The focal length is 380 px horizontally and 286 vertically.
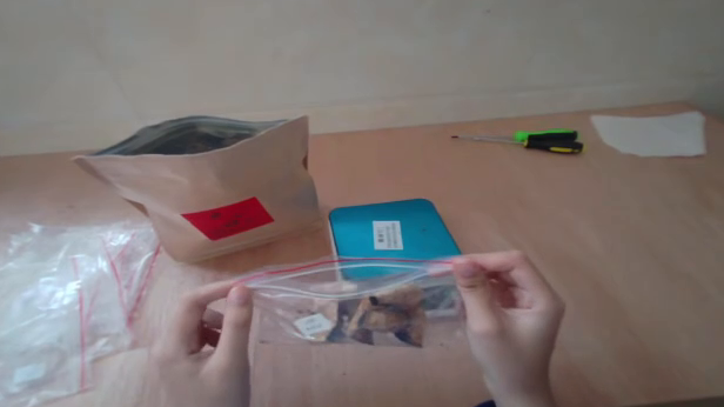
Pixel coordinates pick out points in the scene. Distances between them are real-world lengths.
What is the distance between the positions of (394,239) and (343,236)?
0.057m

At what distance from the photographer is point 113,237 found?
0.417 meters

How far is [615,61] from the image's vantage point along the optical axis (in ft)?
1.927

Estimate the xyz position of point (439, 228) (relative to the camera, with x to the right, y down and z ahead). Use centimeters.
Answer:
(8.6, 3.6, 43.0)

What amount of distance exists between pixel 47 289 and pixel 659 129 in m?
0.869

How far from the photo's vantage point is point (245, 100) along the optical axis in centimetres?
54.5

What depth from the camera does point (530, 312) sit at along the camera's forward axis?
0.762ft

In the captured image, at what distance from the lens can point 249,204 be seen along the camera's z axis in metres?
0.325

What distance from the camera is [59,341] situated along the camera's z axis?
1.114ft

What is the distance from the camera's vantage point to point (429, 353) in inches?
13.86

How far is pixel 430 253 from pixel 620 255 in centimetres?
22.1

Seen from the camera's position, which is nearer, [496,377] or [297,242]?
[496,377]

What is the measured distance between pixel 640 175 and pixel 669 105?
262mm

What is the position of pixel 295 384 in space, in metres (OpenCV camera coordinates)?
(-0.058, 0.205, 0.329)

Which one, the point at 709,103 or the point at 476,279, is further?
the point at 709,103

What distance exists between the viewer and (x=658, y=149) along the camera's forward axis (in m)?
0.580

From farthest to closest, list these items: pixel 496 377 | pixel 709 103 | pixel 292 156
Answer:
pixel 709 103, pixel 292 156, pixel 496 377

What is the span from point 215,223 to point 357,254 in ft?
0.496

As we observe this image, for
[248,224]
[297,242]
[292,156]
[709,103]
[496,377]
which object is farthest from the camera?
[709,103]

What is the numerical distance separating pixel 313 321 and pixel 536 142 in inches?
19.96

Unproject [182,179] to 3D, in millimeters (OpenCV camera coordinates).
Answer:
(-134, -25, 272)

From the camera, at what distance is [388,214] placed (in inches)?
17.51
